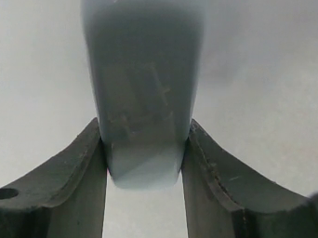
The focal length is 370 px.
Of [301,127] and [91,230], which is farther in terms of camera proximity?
[301,127]

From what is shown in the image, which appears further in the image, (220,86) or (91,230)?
(220,86)

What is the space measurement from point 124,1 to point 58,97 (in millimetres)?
127

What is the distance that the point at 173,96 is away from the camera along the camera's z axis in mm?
101

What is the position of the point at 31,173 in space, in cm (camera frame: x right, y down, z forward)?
(-3.1, 1.3, 9.0)

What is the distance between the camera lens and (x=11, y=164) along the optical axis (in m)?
0.223

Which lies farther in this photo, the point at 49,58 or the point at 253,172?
the point at 49,58

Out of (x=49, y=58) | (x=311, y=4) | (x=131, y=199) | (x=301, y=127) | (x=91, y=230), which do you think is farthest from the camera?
(x=131, y=199)

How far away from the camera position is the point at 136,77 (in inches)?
3.68

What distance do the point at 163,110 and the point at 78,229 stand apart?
4.0cm

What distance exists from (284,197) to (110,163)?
0.225ft

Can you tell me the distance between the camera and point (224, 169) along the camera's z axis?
92 mm

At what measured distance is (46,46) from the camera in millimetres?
183

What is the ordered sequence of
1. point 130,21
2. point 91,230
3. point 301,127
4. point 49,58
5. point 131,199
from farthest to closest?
point 131,199 > point 49,58 > point 301,127 > point 91,230 > point 130,21

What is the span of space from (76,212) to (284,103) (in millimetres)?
112

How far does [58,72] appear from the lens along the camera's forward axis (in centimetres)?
18.7

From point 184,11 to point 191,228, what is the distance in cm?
7.2

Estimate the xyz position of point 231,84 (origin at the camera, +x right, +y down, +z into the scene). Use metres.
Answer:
(0.032, -0.016, 0.165)

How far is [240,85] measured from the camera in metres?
0.164

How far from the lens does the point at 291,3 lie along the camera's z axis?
144 mm

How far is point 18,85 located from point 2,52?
20 mm

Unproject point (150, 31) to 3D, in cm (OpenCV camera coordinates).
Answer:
(-0.2, -2.0, 8.2)

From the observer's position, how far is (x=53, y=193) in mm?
75
